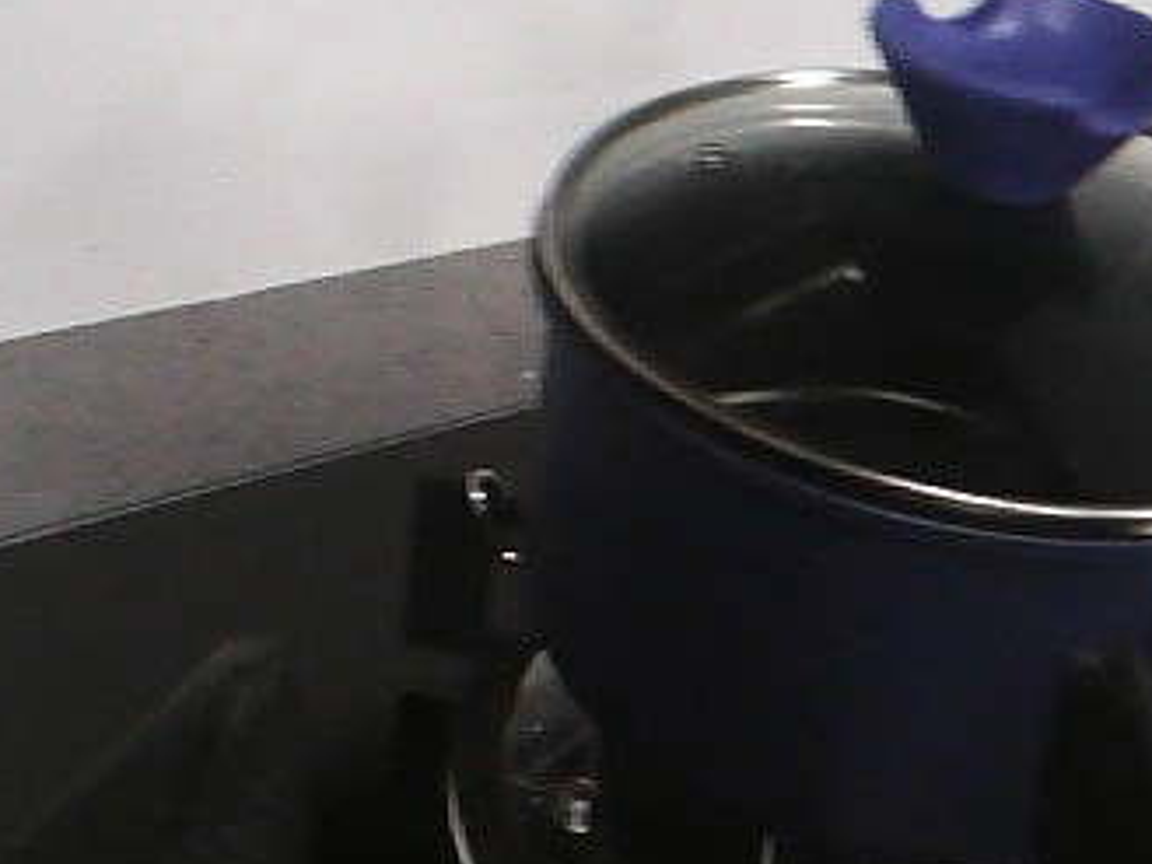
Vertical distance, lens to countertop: 31.2 centimeters.
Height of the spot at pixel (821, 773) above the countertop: 9.0 centimeters.
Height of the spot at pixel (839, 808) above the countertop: 8.3 centimeters.
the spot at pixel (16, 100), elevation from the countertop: 8.2 centimeters.
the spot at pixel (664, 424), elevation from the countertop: 14.7 centimeters.
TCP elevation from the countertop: 22.3 centimeters.
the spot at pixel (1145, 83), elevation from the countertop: 19.2 centimeters.
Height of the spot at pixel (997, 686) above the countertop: 11.8 centimeters.
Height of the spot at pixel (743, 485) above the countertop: 14.3 centimeters.
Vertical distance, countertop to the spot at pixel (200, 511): 0.0 centimeters.
